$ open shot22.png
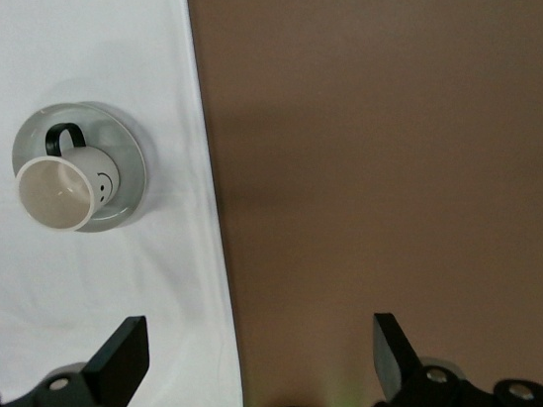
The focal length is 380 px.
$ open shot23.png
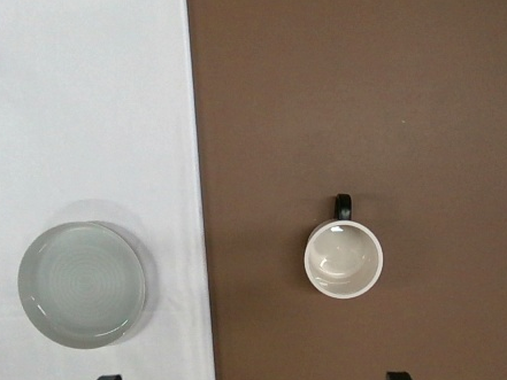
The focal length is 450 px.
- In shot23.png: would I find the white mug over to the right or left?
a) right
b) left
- a
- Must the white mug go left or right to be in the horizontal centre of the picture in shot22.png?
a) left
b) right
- b
